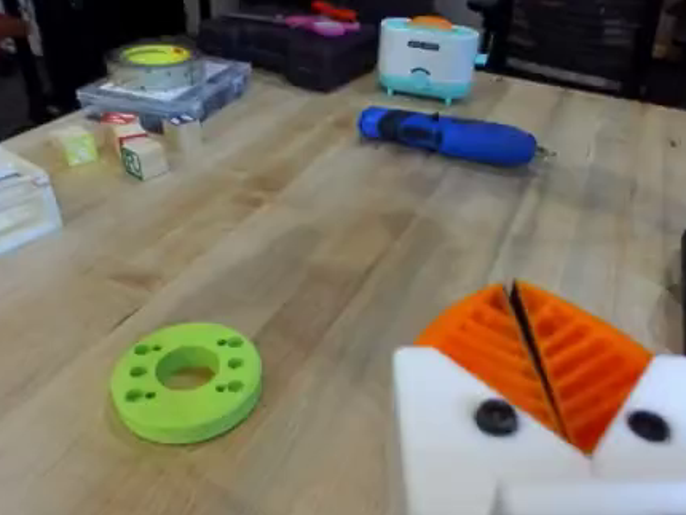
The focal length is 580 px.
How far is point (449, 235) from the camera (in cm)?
54.1
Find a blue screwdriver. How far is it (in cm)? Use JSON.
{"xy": [476, 141], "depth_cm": 64.1}
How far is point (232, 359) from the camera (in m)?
0.369
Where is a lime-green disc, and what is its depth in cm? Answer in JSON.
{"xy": [174, 415], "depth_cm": 33.0}
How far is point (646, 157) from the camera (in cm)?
71.9
